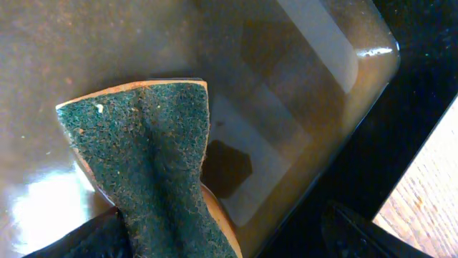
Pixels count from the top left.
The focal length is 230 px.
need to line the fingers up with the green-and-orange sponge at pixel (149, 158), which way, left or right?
left
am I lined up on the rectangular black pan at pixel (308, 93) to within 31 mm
no
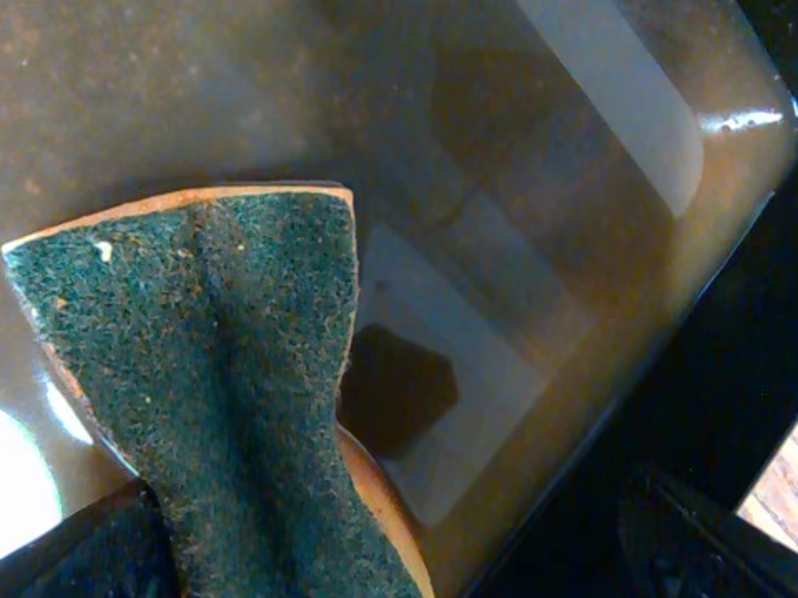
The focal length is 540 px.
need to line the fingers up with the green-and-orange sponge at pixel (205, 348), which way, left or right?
left
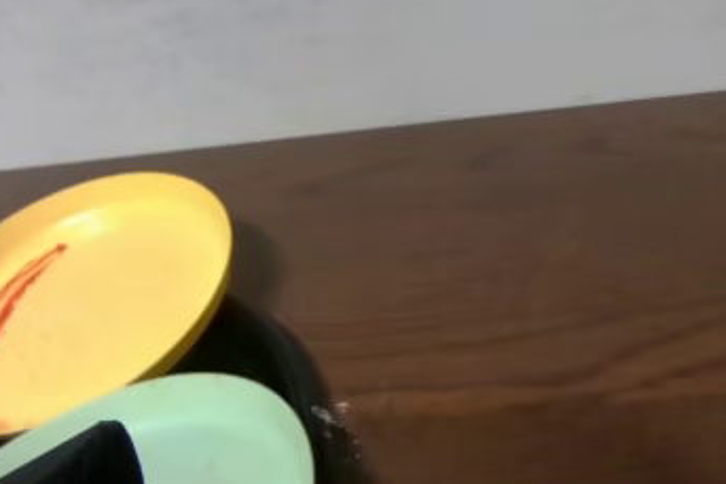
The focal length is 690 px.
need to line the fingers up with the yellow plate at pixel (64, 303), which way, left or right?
left
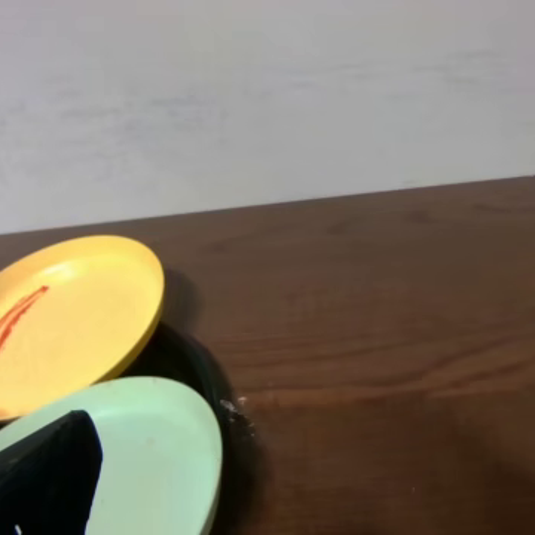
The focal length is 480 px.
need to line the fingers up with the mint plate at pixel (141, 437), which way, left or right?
left
